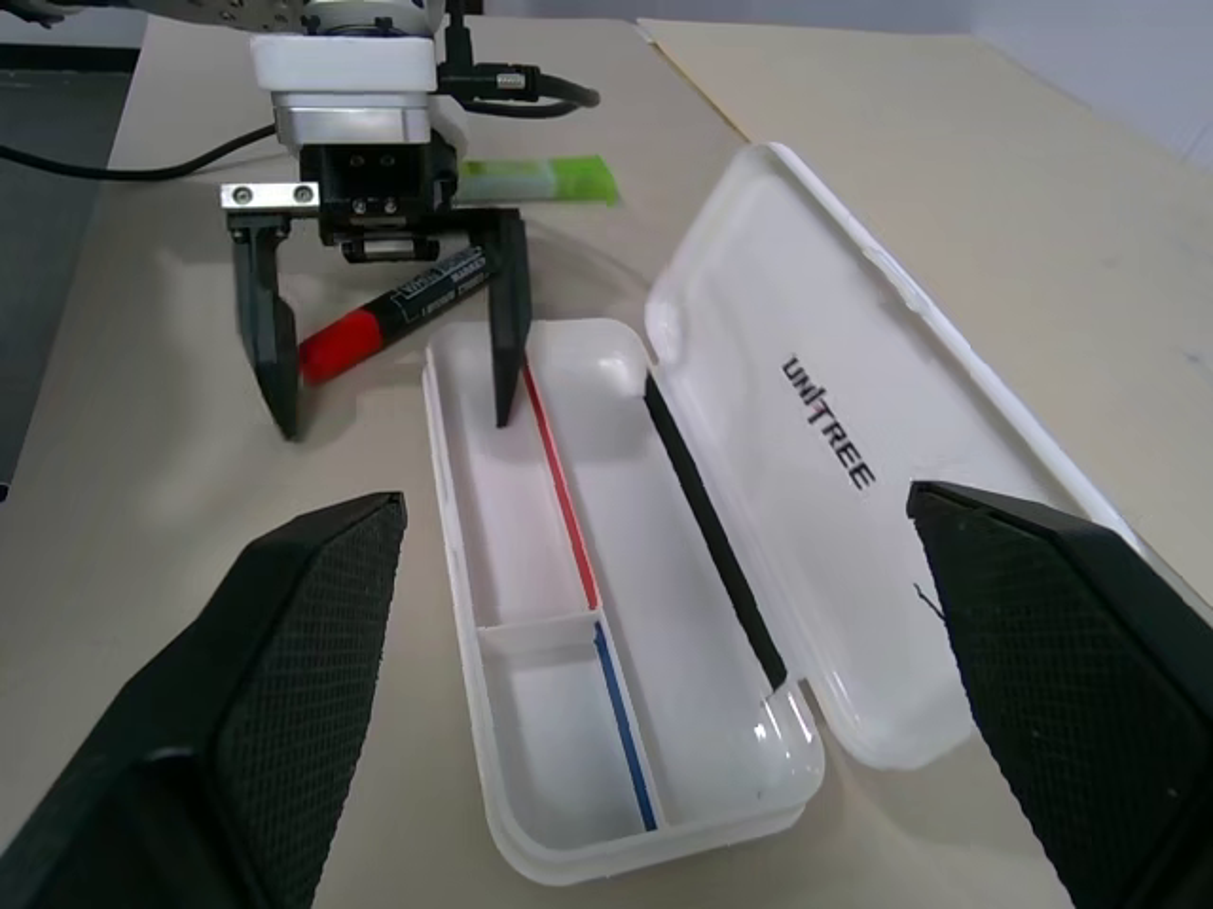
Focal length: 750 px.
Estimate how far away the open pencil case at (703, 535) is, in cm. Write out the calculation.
True span ~ 15.0 cm
Edges: (464, 677), (988, 367)
Span in the image = sqrt((988 - 464)**2 + (677 - 367)**2) = 609 px
Distance = focal length * true span / span in the image = 750 * 15.0 / 609 = 18.5 cm
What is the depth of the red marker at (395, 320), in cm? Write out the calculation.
True span ~ 1.9 cm
Edges: (381, 295), (405, 336)
Span in the image = sqrt((405 - 381)**2 + (336 - 295)**2) = 48 px
Distance = focal length * true span / span in the image = 750 * 1.9 / 48 = 29.7 cm
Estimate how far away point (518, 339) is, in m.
0.277
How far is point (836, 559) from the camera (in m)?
0.209
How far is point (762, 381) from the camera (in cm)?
24.3
